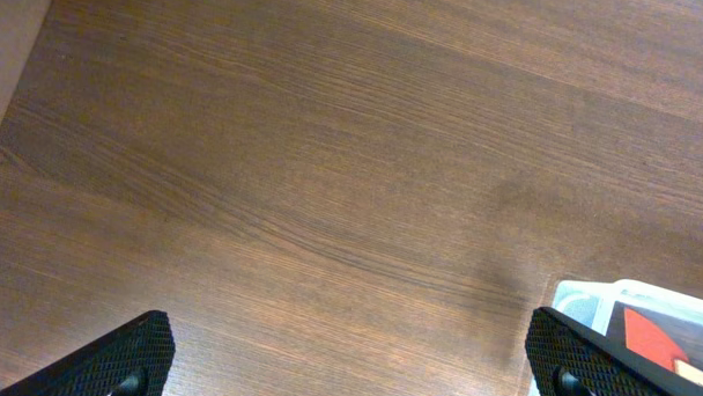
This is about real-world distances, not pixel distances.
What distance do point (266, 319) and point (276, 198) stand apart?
0.420 feet

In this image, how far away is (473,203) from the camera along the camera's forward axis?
41.1 centimetres

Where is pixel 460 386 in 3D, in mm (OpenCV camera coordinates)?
(114, 196, 389)

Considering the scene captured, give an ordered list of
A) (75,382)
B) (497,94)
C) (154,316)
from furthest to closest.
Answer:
(497,94), (154,316), (75,382)

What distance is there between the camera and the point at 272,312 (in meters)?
0.398

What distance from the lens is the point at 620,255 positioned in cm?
40.4

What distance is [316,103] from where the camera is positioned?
0.424 meters

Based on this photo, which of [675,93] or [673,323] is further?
[675,93]

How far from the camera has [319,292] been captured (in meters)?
0.400

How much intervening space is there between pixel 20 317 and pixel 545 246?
56.7 cm

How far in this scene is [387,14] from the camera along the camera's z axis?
437mm

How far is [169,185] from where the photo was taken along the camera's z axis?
0.414 metres

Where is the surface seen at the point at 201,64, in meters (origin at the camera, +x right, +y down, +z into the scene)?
(-0.172, -0.153, 0.430)

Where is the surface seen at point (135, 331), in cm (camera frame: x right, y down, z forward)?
(-4.6, 2.9, 8.1)

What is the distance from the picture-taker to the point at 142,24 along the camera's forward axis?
0.436 m

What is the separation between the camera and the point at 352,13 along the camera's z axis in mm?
437

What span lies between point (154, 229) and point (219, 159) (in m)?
0.103

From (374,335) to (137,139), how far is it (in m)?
0.338

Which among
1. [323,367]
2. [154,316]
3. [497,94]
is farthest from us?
[497,94]

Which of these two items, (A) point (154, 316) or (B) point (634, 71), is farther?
(B) point (634, 71)

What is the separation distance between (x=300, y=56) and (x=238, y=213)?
0.192 m

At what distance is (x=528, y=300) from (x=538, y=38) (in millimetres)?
298

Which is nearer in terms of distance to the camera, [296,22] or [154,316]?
[154,316]
